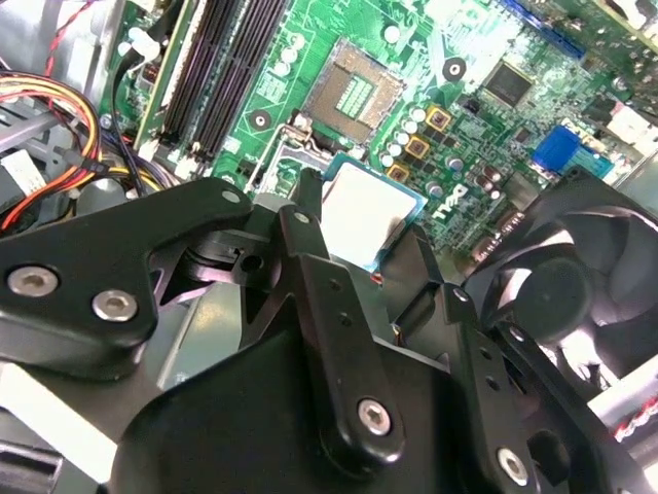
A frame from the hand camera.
does the black fan @ 577,289 sit further than 3 in away from the lens Answer: yes
From the camera's point of view, is the cpu @ 369,207 more than 10 in away? Answer: no
From pixel 352,160, how far is the cpu @ 369,207? Answer: About 0.7 in, straight-line.
Farther one, pixel 352,160 or pixel 553,297? Answer: Pixel 553,297 is the more distant one.
I'd like to know how much farther pixel 236,93 is than pixel 610,302 from where the camera is. Answer: Pixel 236,93 is farther by 2.7 in.
